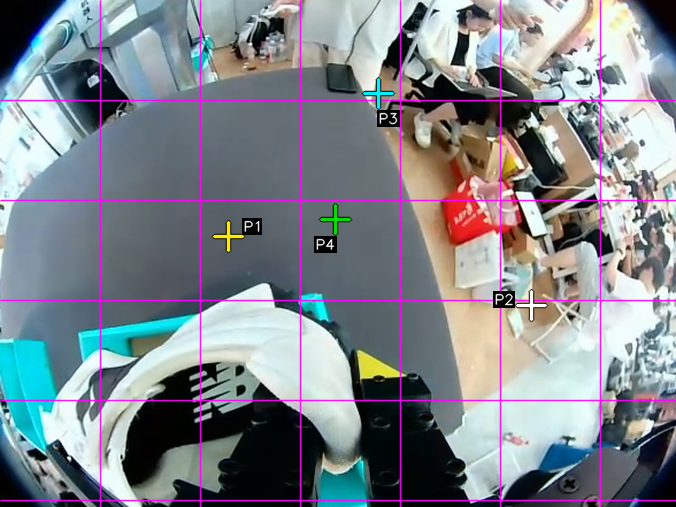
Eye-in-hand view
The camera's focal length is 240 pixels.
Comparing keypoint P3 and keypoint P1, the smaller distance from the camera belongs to keypoint P1.
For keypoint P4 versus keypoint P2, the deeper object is keypoint P2.
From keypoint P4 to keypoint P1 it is 194 mm.
